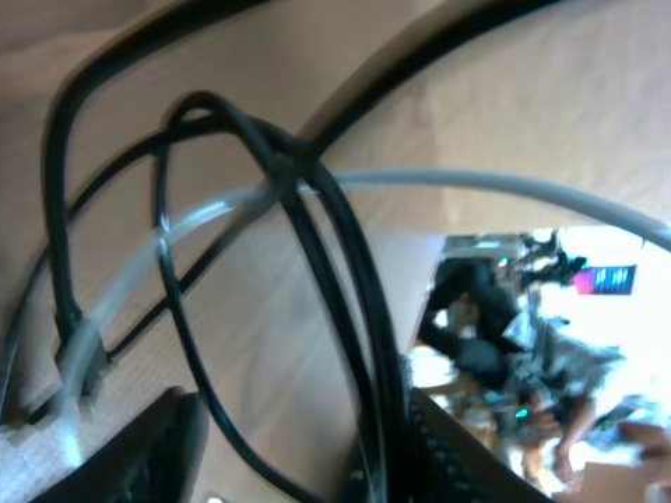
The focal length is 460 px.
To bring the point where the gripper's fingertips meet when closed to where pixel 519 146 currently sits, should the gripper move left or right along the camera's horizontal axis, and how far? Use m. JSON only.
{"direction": "right", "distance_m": 0.282}

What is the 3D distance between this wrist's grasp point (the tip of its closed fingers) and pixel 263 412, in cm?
22.6

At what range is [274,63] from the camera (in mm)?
314

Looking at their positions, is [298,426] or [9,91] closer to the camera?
[9,91]

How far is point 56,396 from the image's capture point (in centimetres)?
17.0

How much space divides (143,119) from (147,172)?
0.082 feet

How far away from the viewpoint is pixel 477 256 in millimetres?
2018

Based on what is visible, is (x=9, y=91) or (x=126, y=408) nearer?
(x=9, y=91)

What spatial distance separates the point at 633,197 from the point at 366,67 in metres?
0.48

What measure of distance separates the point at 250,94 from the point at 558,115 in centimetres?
53.0

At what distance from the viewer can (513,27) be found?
2.009 feet

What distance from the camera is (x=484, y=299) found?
1.85 metres

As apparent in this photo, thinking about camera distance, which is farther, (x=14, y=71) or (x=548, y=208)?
(x=548, y=208)

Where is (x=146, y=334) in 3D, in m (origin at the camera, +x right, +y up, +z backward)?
(-0.091, -0.040, -0.211)

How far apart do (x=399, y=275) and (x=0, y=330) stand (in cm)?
46.8

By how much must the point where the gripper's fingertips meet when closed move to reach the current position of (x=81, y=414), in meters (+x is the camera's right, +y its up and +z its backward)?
(-0.097, -0.034, -0.086)

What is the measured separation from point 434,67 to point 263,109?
448 mm

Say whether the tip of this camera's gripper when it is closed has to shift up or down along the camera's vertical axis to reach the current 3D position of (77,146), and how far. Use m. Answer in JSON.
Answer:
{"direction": "up", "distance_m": 0.077}

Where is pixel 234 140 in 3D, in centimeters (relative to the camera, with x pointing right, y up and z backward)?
(-6.2, 6.8, -27.3)

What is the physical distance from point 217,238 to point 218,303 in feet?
0.13

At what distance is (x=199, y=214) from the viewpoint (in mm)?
245

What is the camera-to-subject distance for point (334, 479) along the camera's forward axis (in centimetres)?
40.8

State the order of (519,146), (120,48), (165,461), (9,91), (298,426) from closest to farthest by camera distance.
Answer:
(165,461) < (9,91) < (120,48) < (298,426) < (519,146)

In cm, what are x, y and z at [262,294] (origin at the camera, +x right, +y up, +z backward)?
(-5.0, -2.9, -30.2)

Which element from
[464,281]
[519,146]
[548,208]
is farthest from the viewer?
[464,281]

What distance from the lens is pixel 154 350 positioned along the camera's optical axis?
216mm

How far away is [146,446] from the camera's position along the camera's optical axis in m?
0.07
